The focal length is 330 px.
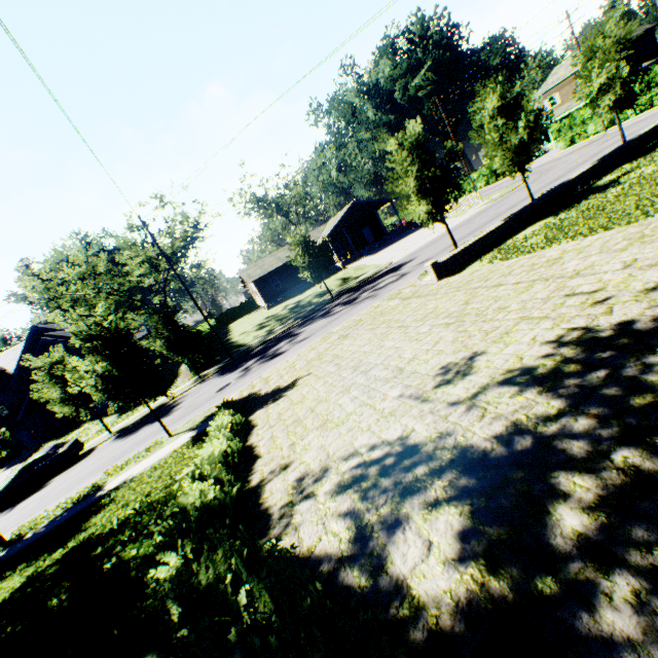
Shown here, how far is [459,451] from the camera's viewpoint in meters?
3.72

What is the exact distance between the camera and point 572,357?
4.18 meters

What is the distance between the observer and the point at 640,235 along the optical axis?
6527 millimetres

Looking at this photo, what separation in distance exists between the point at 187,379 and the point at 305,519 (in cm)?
2757

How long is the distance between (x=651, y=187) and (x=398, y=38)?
7778 cm

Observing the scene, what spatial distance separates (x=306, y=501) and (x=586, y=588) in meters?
3.10

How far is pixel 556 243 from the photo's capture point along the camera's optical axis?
9.82m

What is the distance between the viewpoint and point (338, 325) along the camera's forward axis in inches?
684

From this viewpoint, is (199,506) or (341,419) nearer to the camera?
(199,506)

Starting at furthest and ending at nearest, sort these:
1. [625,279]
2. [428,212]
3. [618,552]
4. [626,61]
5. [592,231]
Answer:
[626,61]
[428,212]
[592,231]
[625,279]
[618,552]

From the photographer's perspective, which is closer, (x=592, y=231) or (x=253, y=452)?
(x=253, y=452)

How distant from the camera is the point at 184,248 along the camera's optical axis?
3009 cm

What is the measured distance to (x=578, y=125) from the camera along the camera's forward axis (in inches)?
1462

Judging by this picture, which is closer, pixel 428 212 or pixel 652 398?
pixel 652 398

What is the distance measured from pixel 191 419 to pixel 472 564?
14.7m

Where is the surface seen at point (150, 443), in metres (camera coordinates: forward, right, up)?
(15.09, -8.18, -5.26)

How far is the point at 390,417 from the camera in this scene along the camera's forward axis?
530 cm

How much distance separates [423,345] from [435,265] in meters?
8.01

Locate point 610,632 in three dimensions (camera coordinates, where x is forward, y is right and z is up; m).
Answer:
(1.89, 1.62, -1.75)

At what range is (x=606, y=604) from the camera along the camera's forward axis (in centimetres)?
201

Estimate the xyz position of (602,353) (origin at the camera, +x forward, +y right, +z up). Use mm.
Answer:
(3957, 3295, -291)

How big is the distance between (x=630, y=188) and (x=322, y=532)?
51.2 ft

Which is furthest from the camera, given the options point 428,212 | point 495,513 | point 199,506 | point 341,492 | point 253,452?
point 428,212
